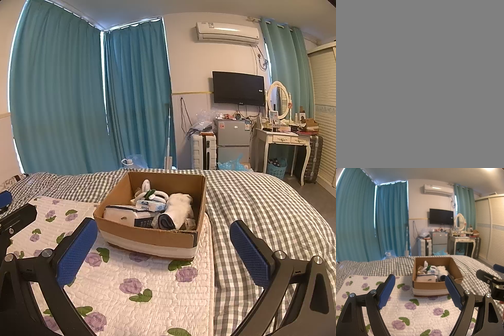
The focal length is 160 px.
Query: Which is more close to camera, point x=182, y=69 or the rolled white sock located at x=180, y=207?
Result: the rolled white sock located at x=180, y=207
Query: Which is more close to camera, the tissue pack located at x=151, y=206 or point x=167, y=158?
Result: the tissue pack located at x=151, y=206
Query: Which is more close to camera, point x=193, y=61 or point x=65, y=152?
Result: point x=65, y=152
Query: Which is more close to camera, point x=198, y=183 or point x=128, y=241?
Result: point x=128, y=241
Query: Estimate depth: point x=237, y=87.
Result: 1.68 metres
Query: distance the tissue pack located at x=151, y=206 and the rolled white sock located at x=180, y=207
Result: 0.07 metres
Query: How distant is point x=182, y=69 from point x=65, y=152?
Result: 1.69 metres
